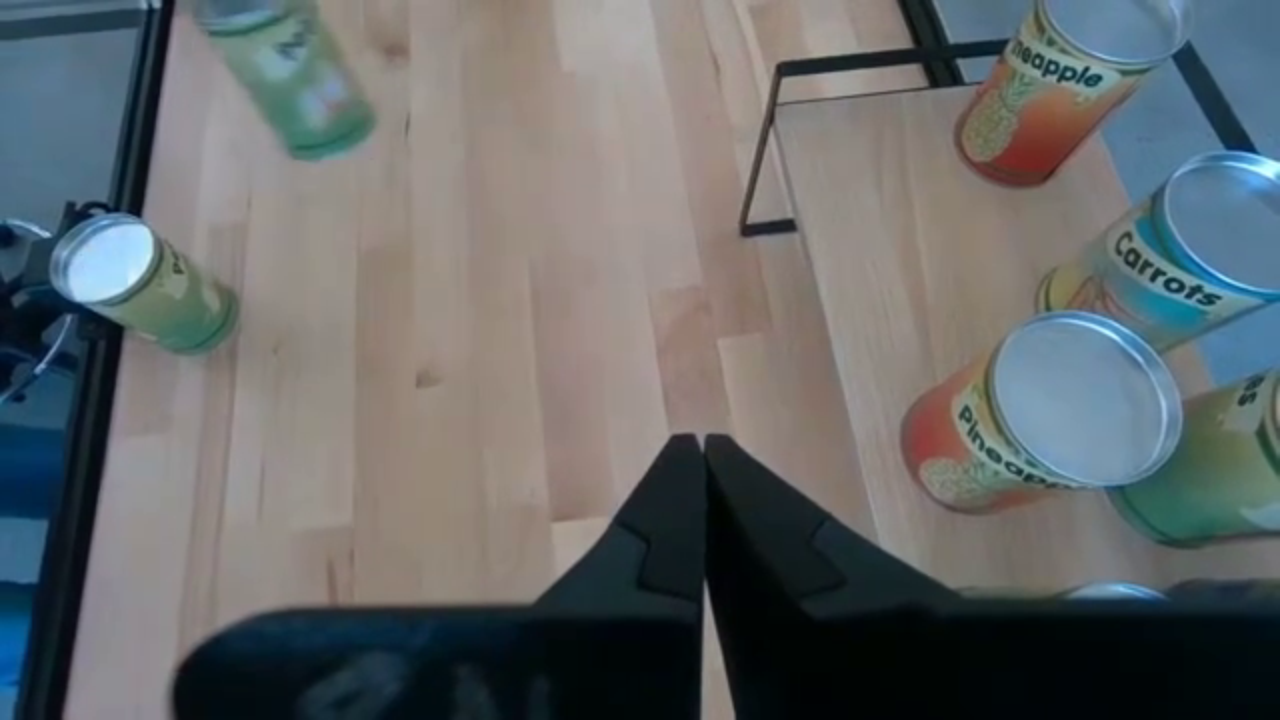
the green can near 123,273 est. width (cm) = 6.5
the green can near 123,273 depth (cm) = 43.1
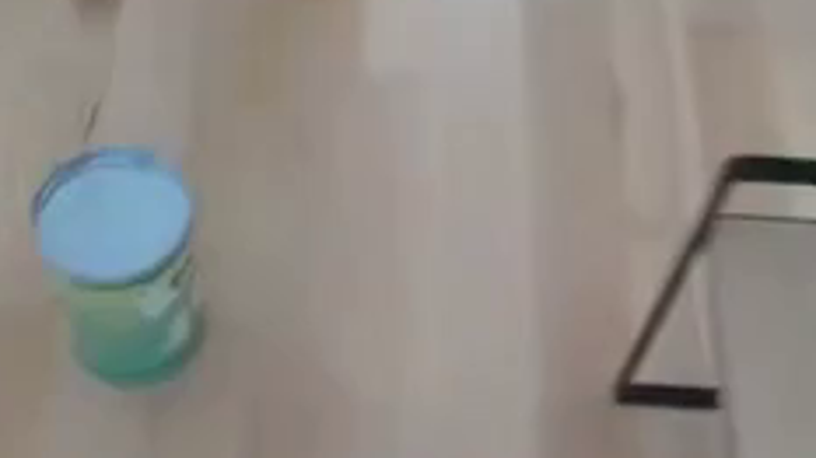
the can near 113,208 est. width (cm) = 5.8
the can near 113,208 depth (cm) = 48.2
